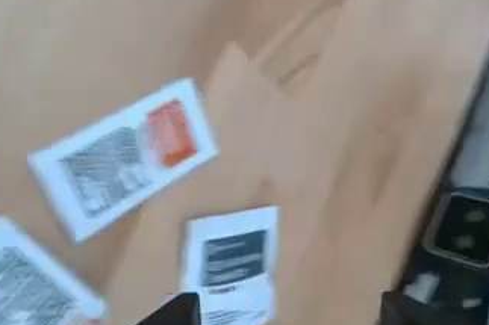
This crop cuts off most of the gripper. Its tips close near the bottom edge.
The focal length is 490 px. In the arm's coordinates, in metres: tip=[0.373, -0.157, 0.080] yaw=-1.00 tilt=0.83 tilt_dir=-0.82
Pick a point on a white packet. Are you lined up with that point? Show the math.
White packet: pixel (8, 297)
Where the gripper would land, going straight down: (99, 254)
Error right in the image ≈ -0.031 m
Error up in the image ≈ -0.007 m
Image right, in the arm's axes = (cos(yaw), sin(yaw)) = (cos(-1.00), sin(-1.00)) = (0.540, -0.841)
Image up, in the arm's axes = (-sin(yaw), cos(yaw)) = (0.841, 0.540)
Move = error right × image right + error up × image up = -0.031 × (0.540, -0.841) + (-0.007) × (0.841, 0.540) = (-0.023, 0.022) m
Goal = tip + move = (0.373, -0.157) + (-0.023, 0.022) = (0.350, -0.135) m
Distance to move = √((-0.023)² + 0.022²) = 0.032 m
Lined up (within 0.02 m)? 0.032 ≥ 0.02, so no
